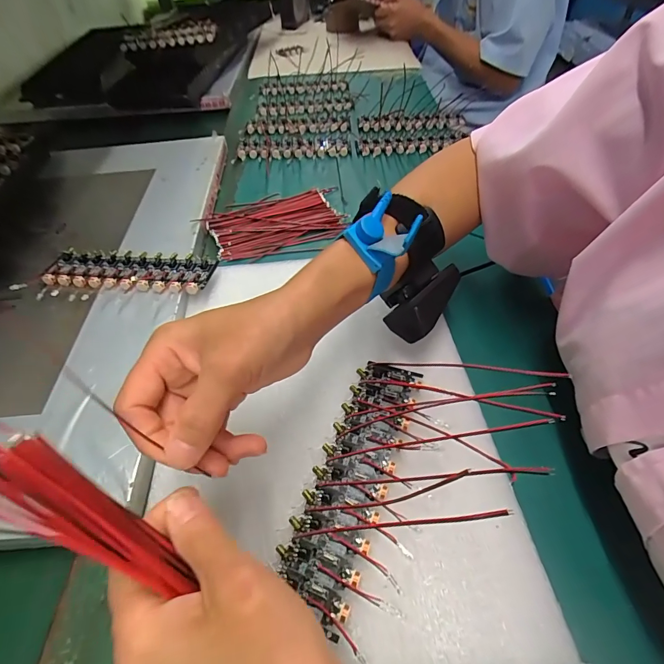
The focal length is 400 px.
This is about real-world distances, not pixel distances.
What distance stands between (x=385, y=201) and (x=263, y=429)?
16.7 centimetres

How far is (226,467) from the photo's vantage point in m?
0.191

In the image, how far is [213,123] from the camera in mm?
732

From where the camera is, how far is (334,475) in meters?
0.242

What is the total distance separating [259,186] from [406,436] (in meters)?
0.382

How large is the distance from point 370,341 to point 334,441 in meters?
0.090

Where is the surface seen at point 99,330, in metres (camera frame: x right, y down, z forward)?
(-0.190, -0.001, 0.320)

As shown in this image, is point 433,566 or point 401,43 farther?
point 401,43

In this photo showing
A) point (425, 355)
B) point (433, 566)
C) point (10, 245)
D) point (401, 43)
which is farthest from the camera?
point (401, 43)

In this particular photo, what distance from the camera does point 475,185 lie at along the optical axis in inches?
10.99

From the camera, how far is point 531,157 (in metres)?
0.233

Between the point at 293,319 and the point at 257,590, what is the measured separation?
0.114 meters

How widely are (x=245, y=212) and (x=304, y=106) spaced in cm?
34.3

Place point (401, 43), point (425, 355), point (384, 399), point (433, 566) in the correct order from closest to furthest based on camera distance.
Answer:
point (433, 566)
point (384, 399)
point (425, 355)
point (401, 43)

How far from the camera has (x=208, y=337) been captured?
18.4cm

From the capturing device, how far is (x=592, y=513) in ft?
0.812

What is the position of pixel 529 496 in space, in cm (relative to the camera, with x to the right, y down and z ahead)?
(11.7, 9.8, 23.7)

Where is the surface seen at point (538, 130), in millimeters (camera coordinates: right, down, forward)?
(126, -123, 244)

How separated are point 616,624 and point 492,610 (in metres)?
0.062

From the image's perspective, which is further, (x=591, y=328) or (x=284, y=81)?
(x=284, y=81)

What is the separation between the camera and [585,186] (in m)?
0.234

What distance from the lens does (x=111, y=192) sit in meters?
0.501

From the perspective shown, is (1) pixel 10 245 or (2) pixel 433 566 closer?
(2) pixel 433 566
